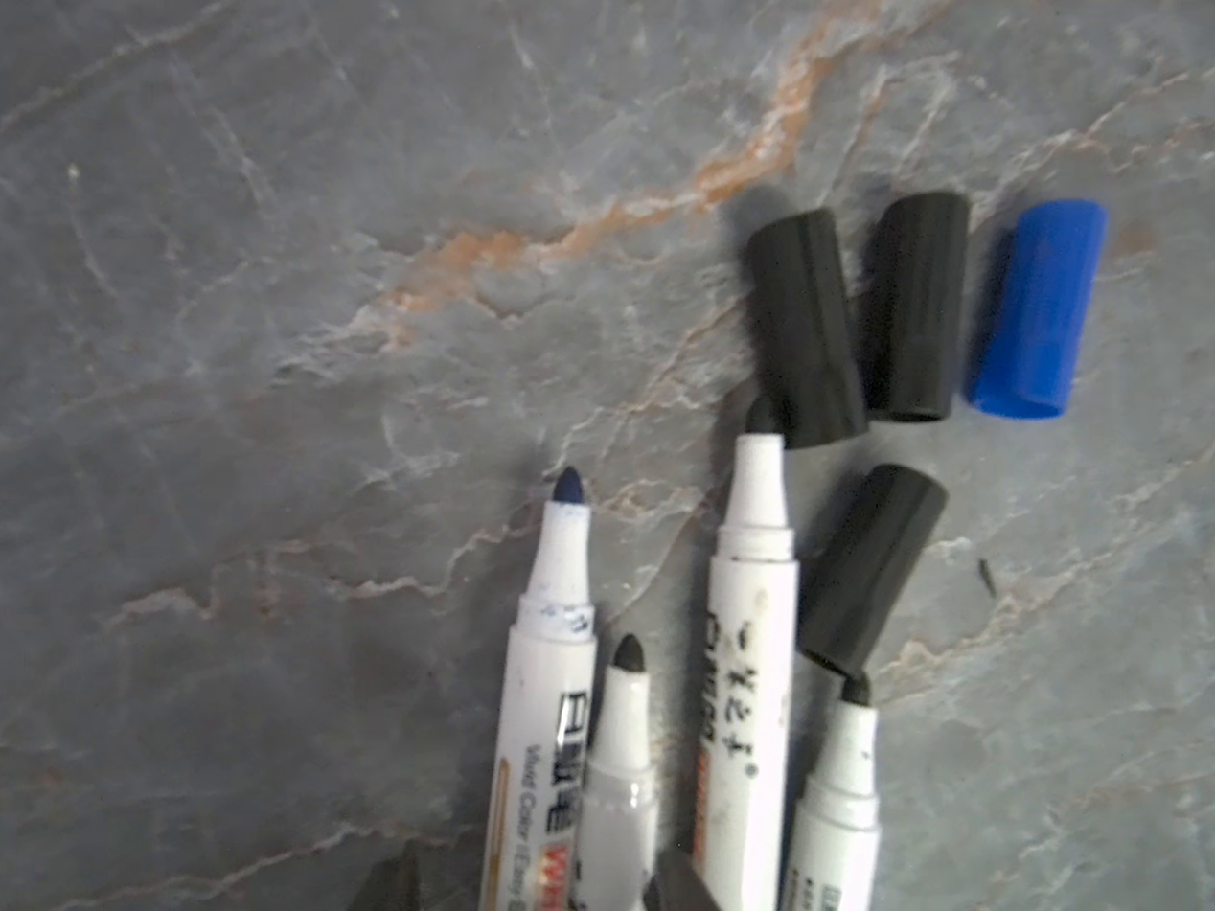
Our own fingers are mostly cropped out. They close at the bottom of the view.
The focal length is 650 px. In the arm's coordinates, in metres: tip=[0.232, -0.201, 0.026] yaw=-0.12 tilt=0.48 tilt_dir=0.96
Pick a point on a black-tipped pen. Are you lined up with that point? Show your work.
Black-tipped pen: at (623, 769)
Spot straight below the gripper: (498, 864)
Error right in the picture ~ 0.019 m
Error up in the picture ~ 0.014 m
Picture right, in the arm's axes = (cos(yaw), sin(yaw)) = (cos(-0.12), sin(-0.12)) = (0.993, -0.120)
Picture up, in the arm's axes = (-sin(yaw), cos(yaw)) = (0.120, 0.993)
Move = error right * picture right + error up * picture up = 0.019 * (0.993, -0.120) + 0.014 * (0.120, 0.993) = (0.021, 0.012) m
Goal = tip + move = (0.232, -0.201) + (0.021, 0.012) = (0.253, -0.189) m
Distance to move = sqrt(0.021**2 + 0.012**2) = 0.024 m
Lined up (within 0.02 m)? 0.024 >= 0.02, so no
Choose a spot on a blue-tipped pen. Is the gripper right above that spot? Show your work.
Blue-tipped pen: at (534, 760)
Spot straight below the gripper: (498, 864)
Error right in the picture ~ 0.005 m
Error up in the picture ~ 0.016 m
Picture right, in the arm's axes = (cos(yaw), sin(yaw)) = (cos(-0.12), sin(-0.12)) = (0.993, -0.120)
Picture up, in the arm's axes = (-sin(yaw), cos(yaw)) = (0.120, 0.993)
Move = error right * picture right + error up * picture up = 0.005 * (0.993, -0.120) + 0.016 * (0.120, 0.993) = (0.007, 0.015) m
Goal = tip + move = (0.232, -0.201) + (0.007, 0.015) = (0.239, -0.186) m
Distance to move = sqrt(0.007**2 + 0.015**2) = 0.017 m
Lined up (within 0.02 m)? 0.017 < 0.02, so yes
